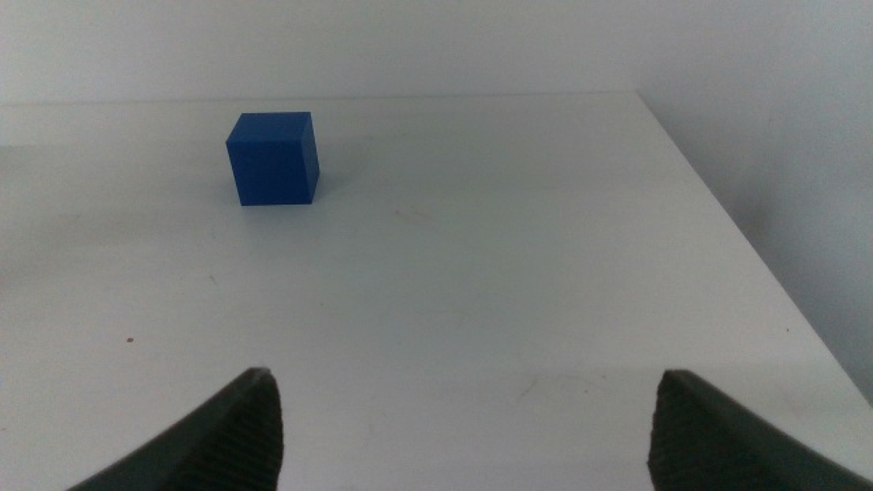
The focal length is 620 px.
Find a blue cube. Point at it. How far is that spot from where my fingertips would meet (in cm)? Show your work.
Where the fingertips would meet: pixel (471, 408), depth ≈ 11.9 cm
Blue cube: pixel (272, 157), depth ≈ 43.3 cm
Forward = object depth - fingertip depth = 43.3 - 11.9 = 31.4 cm
Right of the fingertips ≈ -12.2 cm
Down from the fingertips ≈ -9.2 cm
Straight-line distance = √(forward² + right² + down²) = √(31.4² + (-12.2)² + (-9.2)²) = 34.9 cm
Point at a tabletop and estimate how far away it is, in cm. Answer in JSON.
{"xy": [519, 246], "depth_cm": 41.4}
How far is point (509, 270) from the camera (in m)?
0.392
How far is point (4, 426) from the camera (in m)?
0.297
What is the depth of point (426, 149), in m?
0.536
